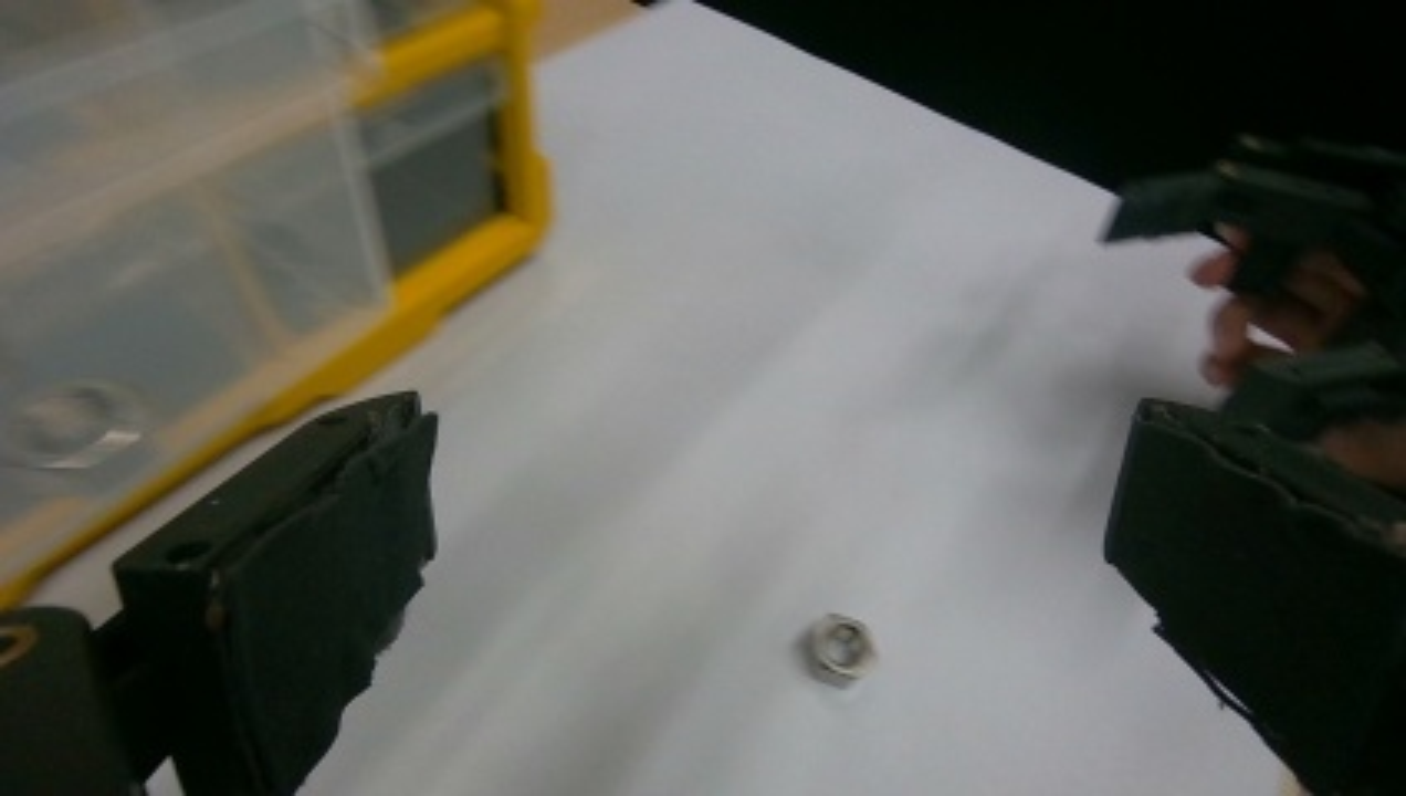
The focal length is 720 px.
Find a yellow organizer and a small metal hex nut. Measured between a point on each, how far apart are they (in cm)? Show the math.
Yellow organizer: at (472, 38), depth ≈ 25.8 cm
Small metal hex nut: at (840, 638), depth ≈ 25.5 cm
Difference in the image plane ≈ 25.2 cm
Depth difference = 25.8 - 25.5 = 0.3 cm
Distance = √(difference in the image plane² + depth difference²) = √(25.2² + 0.3²) = 25.2 cm
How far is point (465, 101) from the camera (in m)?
0.27
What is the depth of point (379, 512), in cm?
7.7
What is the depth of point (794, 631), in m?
0.26
